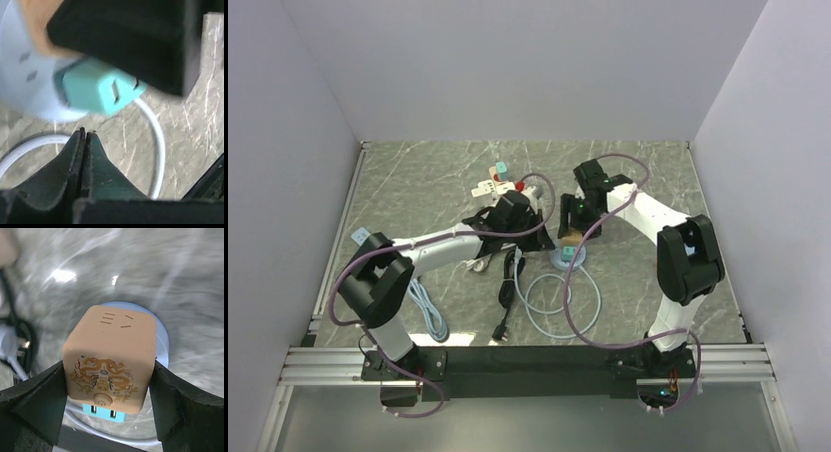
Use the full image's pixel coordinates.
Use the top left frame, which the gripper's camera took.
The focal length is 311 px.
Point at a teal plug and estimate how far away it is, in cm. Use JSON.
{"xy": [89, 86], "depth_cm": 17.4}
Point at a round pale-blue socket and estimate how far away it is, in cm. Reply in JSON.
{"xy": [9, 68], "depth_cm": 19.0}
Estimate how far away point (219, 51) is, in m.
0.387
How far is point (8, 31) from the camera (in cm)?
19.1
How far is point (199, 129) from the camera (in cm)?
38.9
